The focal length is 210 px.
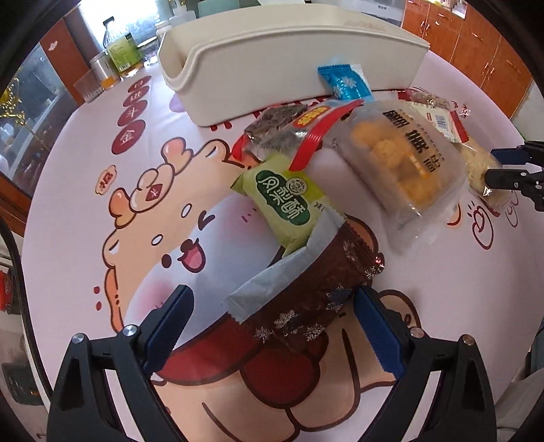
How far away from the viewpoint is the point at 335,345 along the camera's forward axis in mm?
106

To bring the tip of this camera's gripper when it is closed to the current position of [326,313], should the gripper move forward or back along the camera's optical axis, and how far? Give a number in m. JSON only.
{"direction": "back", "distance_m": 0.029}

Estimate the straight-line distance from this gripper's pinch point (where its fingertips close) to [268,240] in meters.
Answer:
0.029

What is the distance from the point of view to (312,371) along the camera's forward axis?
0.101 meters

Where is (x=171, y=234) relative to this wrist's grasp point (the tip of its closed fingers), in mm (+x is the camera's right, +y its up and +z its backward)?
(-72, 32, -10)

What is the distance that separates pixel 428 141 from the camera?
10.4 centimetres

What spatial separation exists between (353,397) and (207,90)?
0.245 m

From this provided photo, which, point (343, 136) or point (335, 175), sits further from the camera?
point (335, 175)

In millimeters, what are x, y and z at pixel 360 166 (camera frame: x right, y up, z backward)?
(58, 42, -122)

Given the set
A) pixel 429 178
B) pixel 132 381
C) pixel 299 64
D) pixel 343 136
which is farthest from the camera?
pixel 299 64

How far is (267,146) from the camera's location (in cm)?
13.1

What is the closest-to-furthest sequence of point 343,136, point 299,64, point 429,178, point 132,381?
point 132,381, point 429,178, point 343,136, point 299,64

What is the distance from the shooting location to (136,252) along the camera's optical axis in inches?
5.42

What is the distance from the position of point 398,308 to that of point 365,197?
8.1 centimetres

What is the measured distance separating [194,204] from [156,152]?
87mm

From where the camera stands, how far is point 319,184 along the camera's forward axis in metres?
0.146

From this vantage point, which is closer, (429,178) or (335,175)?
(429,178)

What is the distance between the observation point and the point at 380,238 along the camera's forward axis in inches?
5.01

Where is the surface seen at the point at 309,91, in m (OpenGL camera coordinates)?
(0.039, 0.139, -0.175)

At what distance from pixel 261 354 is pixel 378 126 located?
6.16 inches

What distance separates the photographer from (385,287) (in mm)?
115

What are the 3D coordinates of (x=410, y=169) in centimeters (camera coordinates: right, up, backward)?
(8.2, 3.6, -10.0)

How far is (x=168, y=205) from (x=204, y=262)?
0.192 feet

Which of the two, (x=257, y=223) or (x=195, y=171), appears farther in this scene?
(x=195, y=171)

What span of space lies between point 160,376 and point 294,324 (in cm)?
10.2

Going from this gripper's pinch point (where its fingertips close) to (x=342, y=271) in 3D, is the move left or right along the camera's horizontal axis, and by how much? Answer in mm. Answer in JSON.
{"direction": "right", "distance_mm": 38}

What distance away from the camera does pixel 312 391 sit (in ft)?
0.313
